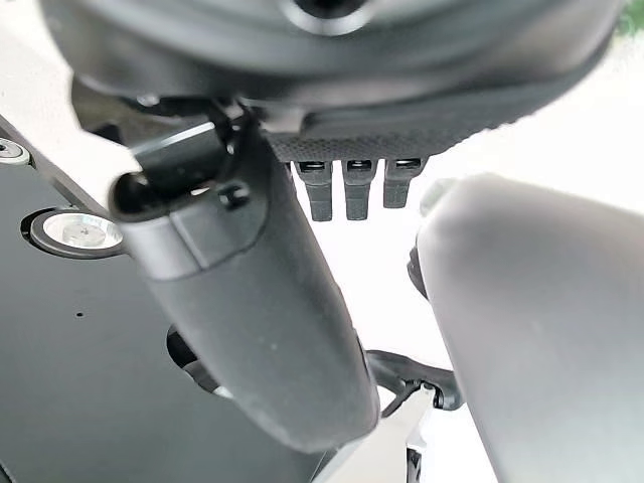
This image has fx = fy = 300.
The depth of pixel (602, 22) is 4.2 centimetres.
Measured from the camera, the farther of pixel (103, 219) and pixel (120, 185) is pixel (103, 219).
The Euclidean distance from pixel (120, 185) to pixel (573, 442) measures 11.5 centimetres.
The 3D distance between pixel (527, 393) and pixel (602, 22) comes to 7.2 centimetres.
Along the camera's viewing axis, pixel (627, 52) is 32.5 centimetres out.
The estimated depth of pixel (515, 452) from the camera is 7.5 centimetres.
